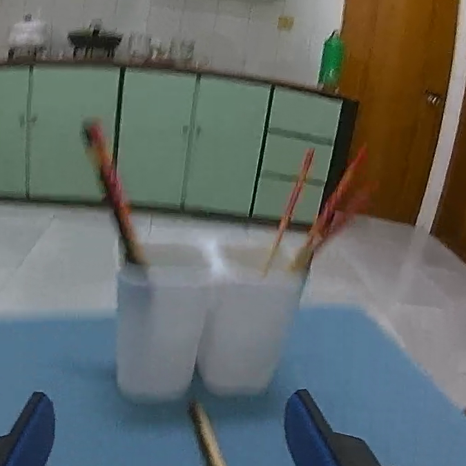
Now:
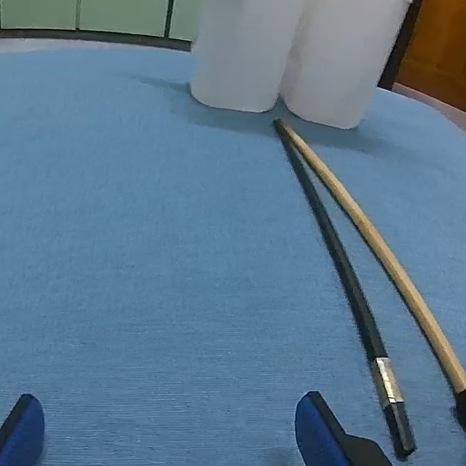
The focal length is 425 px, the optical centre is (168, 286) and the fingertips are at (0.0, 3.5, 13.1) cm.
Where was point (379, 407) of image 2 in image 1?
out of view
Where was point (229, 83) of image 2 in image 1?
[146, 379]
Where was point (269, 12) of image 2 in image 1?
[173, 332]
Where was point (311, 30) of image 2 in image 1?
[215, 327]
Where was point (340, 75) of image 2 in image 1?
[248, 352]
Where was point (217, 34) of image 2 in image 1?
[131, 341]
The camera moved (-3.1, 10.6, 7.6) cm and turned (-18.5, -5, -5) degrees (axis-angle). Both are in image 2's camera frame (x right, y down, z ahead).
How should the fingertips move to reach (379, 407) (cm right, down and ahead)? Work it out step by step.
In image 1: out of view, so can't triangulate
Depth ~ 14.1 cm
Right of the camera ~ 7.9 cm
Down from the camera ~ 4.5 cm
Offset = (right, down, depth) - fingertips = (7.9, 4.5, 14.1) - (0.0, 3.5, 13.1) = (7.9, 1.0, 1.0) cm
Between the fingers? no
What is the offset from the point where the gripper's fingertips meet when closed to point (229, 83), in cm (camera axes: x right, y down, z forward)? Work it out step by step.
In image 1: (146, 379)
Lens distortion: too large to triangulate
Depth ~ 26.7 cm
Right of the camera ~ 4.2 cm
Down from the camera ~ -13.9 cm
Offset = (right, down, depth) - fingertips = (4.2, -13.9, 26.7) - (0.0, 3.5, 13.1) = (4.2, -17.4, 13.6) cm
Between the fingers? no
